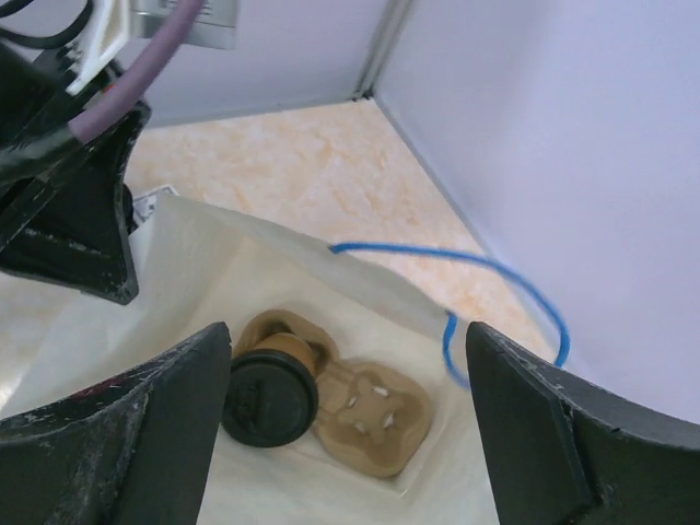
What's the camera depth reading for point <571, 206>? Its depth is about 64.3 centimetres.
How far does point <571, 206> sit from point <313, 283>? They're about 36.9 centimetres apart.
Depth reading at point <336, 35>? About 78.0 centimetres.
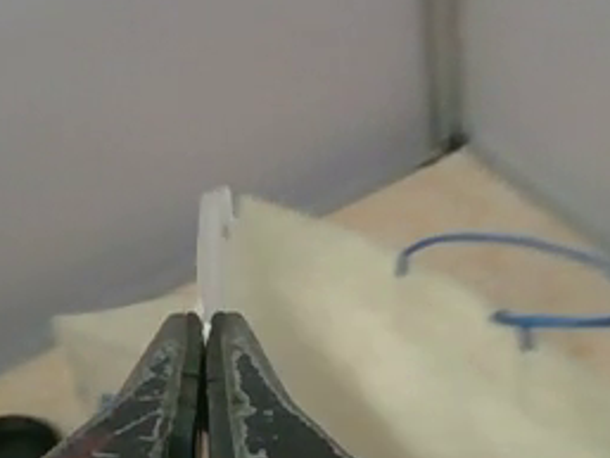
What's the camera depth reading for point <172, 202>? Its depth is about 94.1 centimetres.
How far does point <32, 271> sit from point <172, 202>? They're about 14.1 centimetres apart.
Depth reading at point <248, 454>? About 9.4 centimetres.
